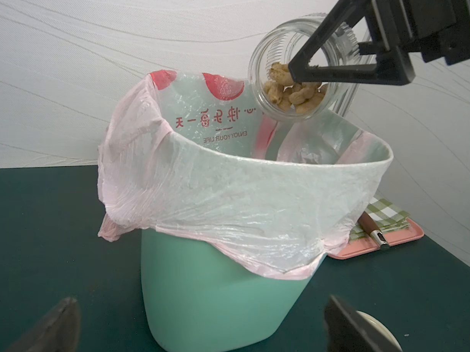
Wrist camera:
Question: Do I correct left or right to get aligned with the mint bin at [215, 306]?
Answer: right

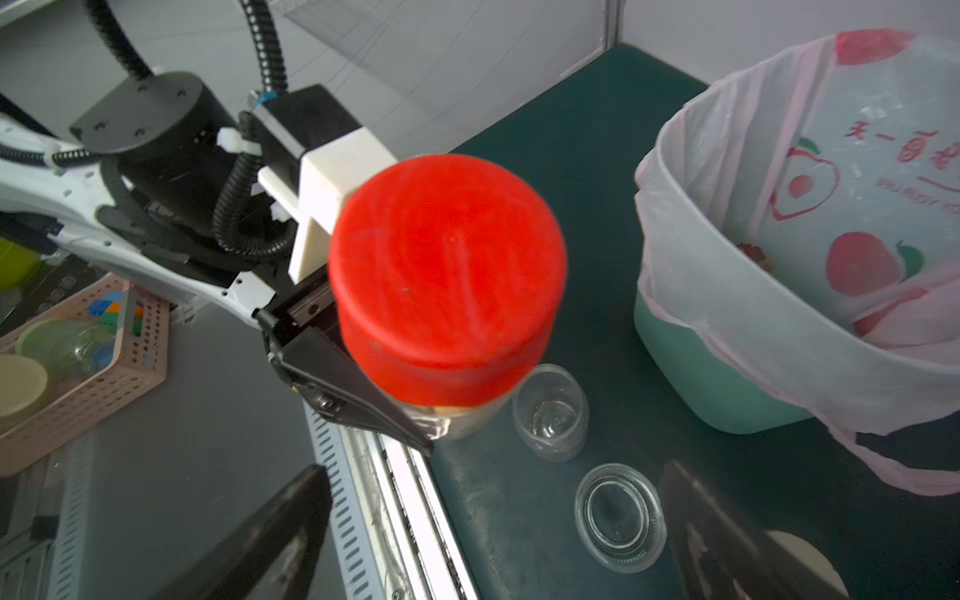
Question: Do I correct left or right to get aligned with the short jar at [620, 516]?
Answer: right

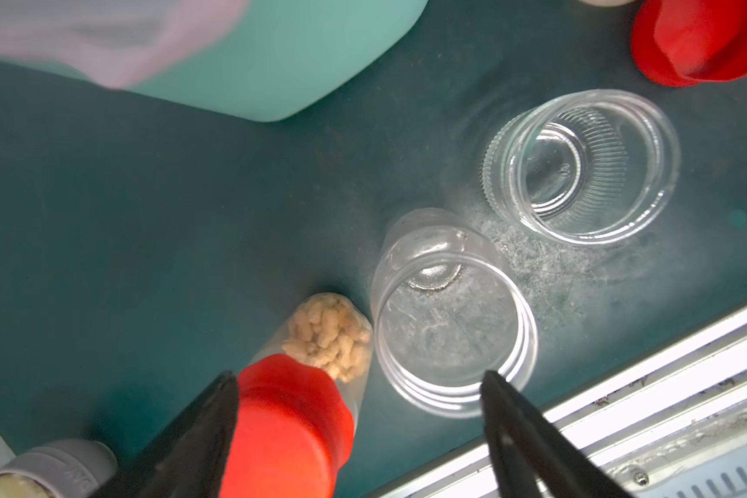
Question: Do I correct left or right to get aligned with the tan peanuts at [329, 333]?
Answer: left

